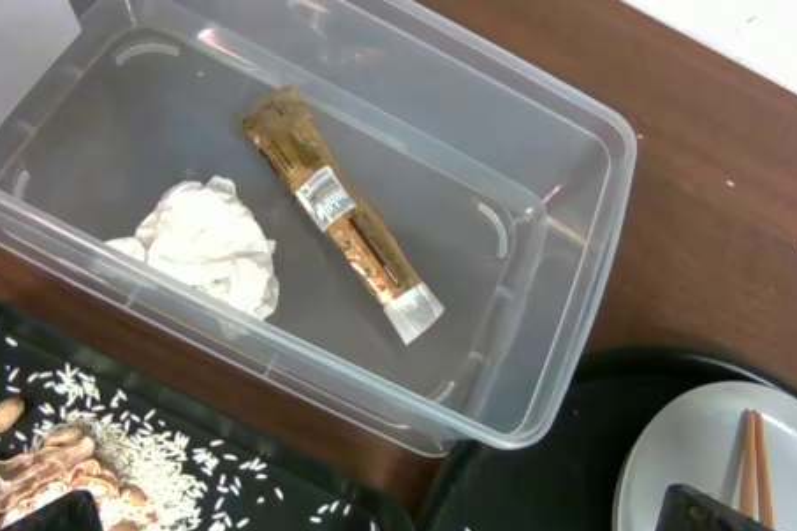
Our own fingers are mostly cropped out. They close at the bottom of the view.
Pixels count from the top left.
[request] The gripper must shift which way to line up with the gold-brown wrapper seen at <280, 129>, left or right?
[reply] Left
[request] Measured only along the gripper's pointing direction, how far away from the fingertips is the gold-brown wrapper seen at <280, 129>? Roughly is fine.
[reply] About 28 centimeters
